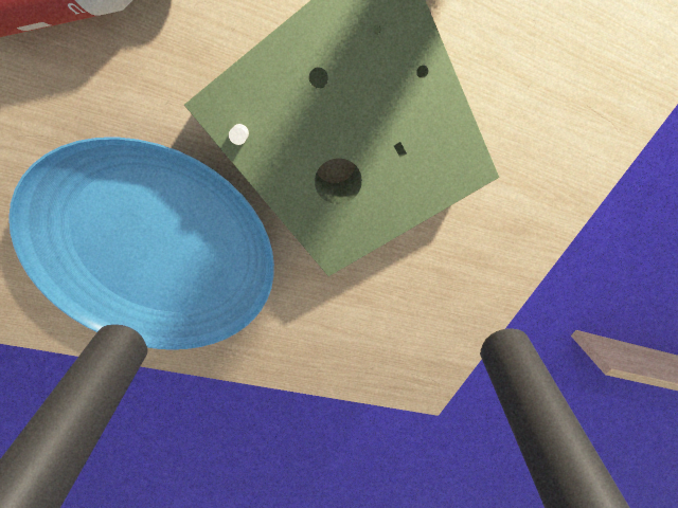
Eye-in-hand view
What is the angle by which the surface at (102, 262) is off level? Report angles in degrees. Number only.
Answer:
0
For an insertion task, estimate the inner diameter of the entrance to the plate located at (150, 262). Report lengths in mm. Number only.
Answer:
246
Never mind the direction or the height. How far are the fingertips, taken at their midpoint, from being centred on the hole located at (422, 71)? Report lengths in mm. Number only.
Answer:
104
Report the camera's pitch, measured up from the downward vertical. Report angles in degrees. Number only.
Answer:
31
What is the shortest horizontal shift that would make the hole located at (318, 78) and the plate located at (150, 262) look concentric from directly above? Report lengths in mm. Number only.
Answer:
245
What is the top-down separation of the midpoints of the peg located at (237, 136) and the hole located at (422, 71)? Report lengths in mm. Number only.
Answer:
147
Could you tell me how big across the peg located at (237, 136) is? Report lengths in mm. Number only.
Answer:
13
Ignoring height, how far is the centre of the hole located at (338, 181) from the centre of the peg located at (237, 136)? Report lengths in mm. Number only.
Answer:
88
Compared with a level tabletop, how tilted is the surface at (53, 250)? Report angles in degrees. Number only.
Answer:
33
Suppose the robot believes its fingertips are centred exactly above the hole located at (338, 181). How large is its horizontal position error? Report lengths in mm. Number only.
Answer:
29
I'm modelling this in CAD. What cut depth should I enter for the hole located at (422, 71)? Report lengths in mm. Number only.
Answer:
7
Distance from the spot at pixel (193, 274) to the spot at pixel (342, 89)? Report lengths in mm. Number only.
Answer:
264
